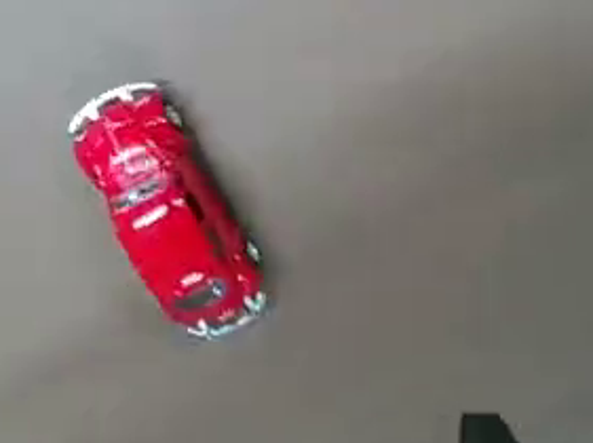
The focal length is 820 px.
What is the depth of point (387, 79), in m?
0.35
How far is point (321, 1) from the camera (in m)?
0.35
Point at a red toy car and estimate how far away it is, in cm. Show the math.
Location: (176, 230)
Edge pixels: (101, 95), (236, 327)
Size in the image = √((236 - 101)² + (327 - 95)²) = 268 px
True size ≈ 11.6 cm
Distance from the camera = focal length · true size / size in the image = 820 · 11.6 / 268 = 35.5 cm
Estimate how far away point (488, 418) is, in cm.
13.4
